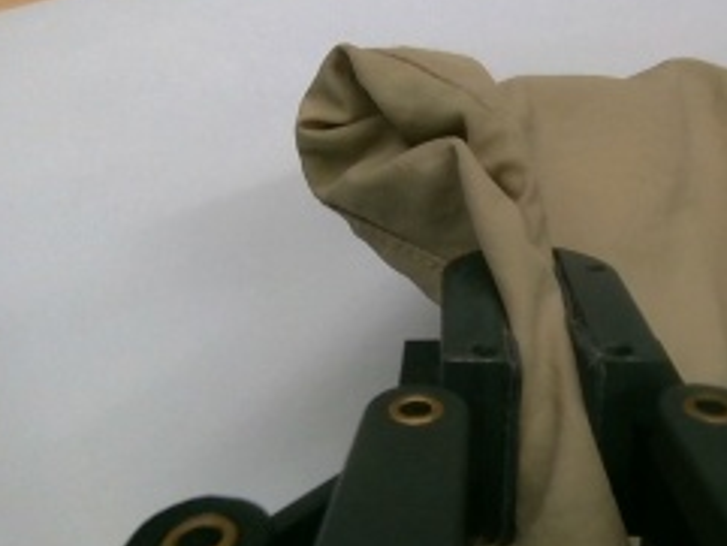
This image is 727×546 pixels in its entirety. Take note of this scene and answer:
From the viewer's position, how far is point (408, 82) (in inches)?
4.01

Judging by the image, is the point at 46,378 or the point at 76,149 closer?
the point at 46,378

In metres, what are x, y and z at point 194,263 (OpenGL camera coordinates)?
(-0.051, 0.003, -0.211)

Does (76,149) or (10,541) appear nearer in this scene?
(10,541)

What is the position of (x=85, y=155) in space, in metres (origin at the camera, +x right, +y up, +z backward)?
(-0.094, 0.041, -0.241)

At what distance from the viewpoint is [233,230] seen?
21.8 cm

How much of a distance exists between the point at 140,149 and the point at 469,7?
0.486 ft

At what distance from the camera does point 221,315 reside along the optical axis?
0.657 feet

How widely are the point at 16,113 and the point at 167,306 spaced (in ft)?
0.356

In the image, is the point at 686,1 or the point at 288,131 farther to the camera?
the point at 686,1

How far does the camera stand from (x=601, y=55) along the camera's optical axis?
25.8 centimetres

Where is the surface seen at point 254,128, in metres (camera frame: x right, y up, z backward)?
(-0.038, 0.053, -0.245)

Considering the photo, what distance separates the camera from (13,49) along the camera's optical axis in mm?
277

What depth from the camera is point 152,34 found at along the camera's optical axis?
10.97 inches

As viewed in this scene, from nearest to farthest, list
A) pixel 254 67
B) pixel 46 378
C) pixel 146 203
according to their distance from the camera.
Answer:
pixel 46 378, pixel 146 203, pixel 254 67

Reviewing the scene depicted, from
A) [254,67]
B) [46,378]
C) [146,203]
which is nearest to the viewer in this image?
[46,378]

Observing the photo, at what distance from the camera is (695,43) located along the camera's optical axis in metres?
0.261

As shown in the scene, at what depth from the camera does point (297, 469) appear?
172 millimetres

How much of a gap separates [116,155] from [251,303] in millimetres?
82

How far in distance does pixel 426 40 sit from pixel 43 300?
6.71 inches

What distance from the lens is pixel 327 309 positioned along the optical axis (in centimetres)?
19.9

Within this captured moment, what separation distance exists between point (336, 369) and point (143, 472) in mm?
55

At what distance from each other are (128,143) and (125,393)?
0.097 m
